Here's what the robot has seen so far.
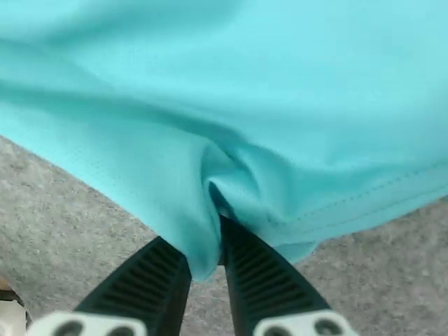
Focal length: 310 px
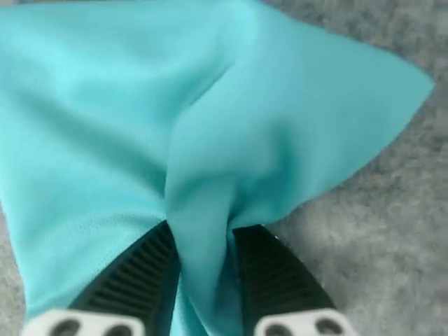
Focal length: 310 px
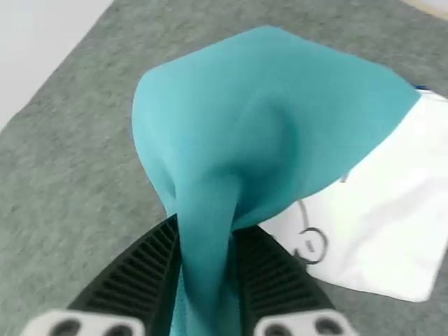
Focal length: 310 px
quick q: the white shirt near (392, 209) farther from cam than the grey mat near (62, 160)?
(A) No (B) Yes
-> (A)
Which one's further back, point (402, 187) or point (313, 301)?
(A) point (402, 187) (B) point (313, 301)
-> (A)
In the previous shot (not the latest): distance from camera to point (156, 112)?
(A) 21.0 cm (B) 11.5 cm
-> (B)
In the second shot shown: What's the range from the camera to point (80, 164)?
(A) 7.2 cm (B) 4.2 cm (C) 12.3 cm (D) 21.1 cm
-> (C)
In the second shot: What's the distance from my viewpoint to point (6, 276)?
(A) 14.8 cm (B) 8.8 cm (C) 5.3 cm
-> (A)
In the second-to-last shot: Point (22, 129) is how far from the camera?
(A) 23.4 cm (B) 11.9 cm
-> (B)
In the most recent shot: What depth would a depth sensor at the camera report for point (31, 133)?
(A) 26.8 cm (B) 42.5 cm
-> (B)
